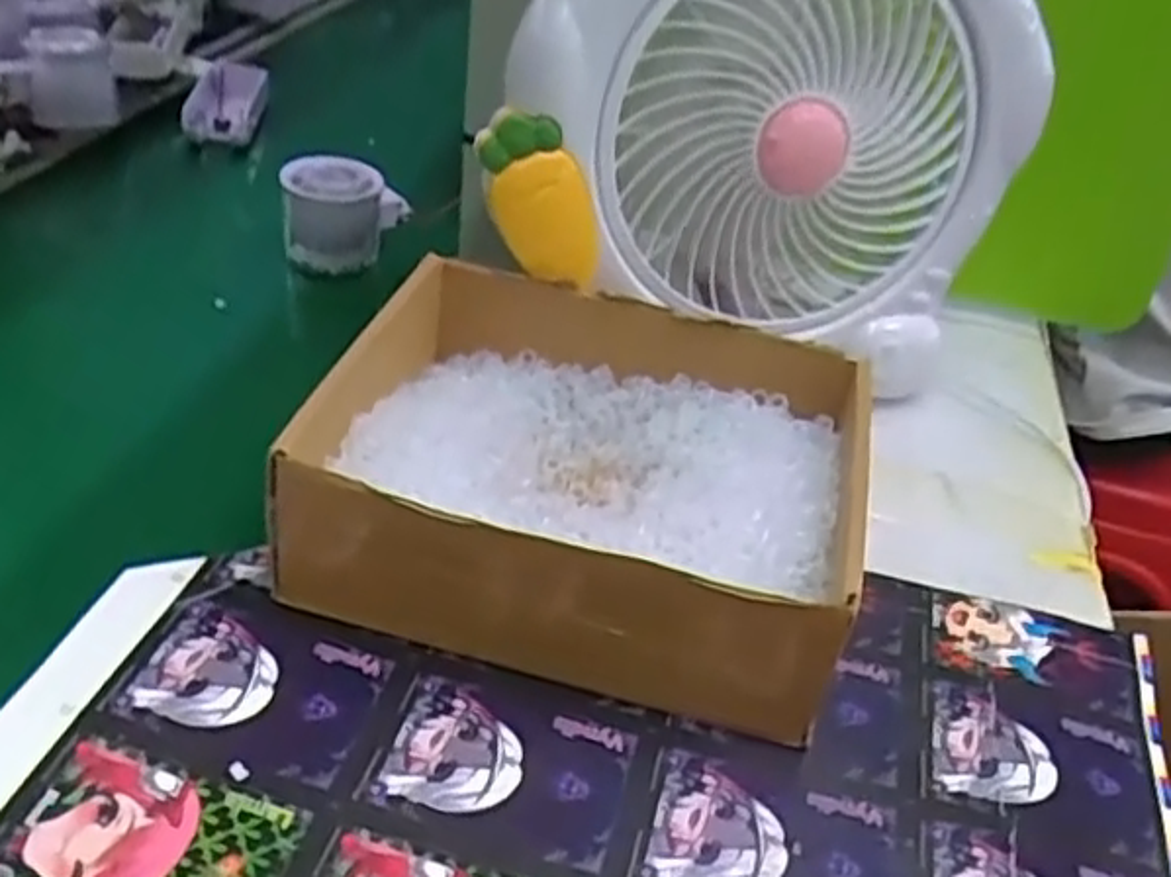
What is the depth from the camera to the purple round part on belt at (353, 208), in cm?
65.5
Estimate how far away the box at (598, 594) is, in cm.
45.7
